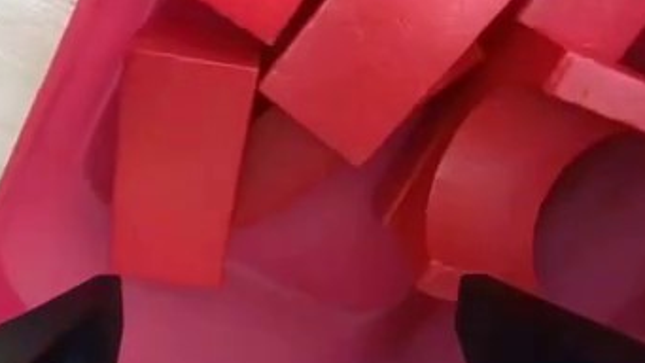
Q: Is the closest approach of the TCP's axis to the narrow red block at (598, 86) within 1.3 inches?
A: no
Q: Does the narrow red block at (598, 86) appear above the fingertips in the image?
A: yes
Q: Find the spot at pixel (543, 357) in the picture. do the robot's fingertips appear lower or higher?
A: higher
